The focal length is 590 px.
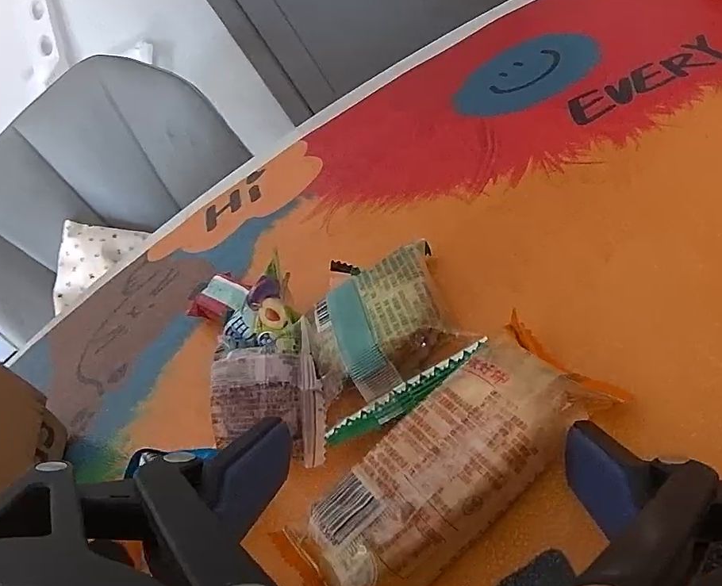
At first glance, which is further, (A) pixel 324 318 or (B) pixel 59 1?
(B) pixel 59 1

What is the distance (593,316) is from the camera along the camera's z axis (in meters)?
0.183

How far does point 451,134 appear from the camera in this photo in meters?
0.314

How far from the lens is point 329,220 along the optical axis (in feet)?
1.048

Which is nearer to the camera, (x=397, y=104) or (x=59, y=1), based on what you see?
(x=397, y=104)

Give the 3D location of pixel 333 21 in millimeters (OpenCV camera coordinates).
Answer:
(-98, -823, 1669)

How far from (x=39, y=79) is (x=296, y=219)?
5.213 feet

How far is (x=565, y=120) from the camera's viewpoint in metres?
0.265

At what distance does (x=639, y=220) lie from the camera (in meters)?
0.198

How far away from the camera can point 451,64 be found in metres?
0.383

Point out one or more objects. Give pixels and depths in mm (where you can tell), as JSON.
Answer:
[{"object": "long cracker packet", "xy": [439, 465], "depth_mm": 149}, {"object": "teal-banded packet", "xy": [379, 319], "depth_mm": 206}, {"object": "clear purple-print packet", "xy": [256, 390]}]

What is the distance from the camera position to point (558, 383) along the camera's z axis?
149 mm

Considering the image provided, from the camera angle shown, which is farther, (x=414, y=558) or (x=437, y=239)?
(x=437, y=239)

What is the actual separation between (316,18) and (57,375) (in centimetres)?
154.5

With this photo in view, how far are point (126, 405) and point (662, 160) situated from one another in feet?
0.962

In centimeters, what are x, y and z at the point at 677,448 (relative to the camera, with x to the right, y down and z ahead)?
(8.3, 4.2, 13.7)

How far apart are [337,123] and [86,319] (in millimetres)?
246

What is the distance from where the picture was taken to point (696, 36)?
258 millimetres
